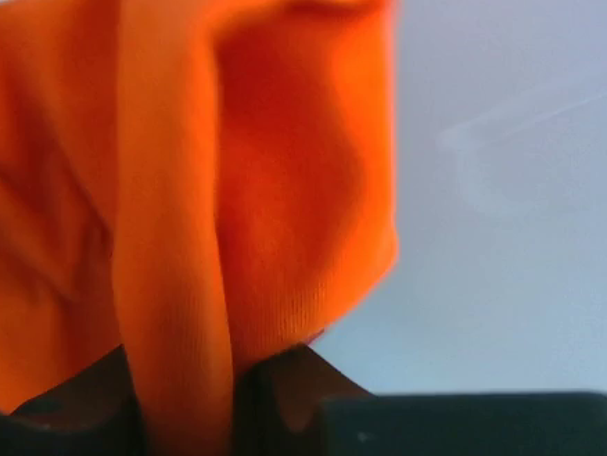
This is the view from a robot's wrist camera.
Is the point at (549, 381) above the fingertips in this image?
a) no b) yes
a) no
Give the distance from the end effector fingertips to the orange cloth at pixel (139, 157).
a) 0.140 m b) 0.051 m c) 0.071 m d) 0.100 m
c) 0.071 m
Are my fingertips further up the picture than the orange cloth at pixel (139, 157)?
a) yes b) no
b) no
